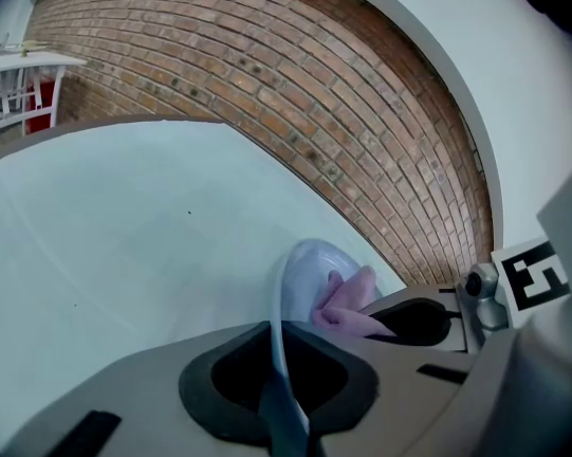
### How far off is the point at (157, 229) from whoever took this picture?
about 10.0 cm

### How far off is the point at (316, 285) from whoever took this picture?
about 16.7 cm

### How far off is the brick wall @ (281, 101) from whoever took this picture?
about 47.4 cm

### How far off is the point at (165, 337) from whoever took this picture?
about 6.1 cm

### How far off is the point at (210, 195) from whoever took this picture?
about 17.4 cm

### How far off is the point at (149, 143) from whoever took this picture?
about 15.6 cm

